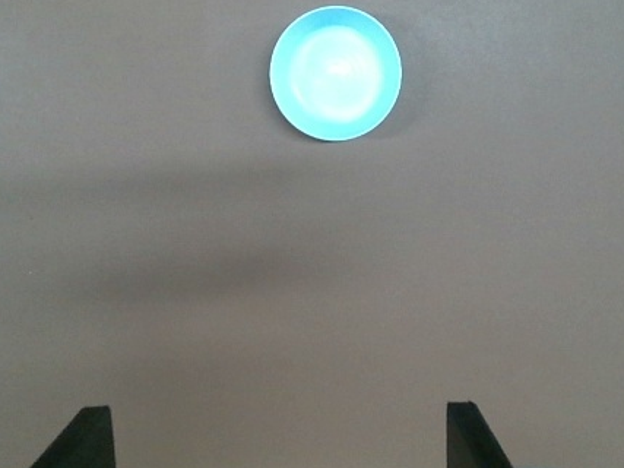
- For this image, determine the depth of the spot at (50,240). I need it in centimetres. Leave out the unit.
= 60.0
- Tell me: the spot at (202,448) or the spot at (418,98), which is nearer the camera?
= spot at (418,98)
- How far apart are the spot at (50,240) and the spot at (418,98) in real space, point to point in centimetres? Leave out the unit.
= 40.9
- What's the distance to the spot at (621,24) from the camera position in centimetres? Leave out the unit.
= 52.0
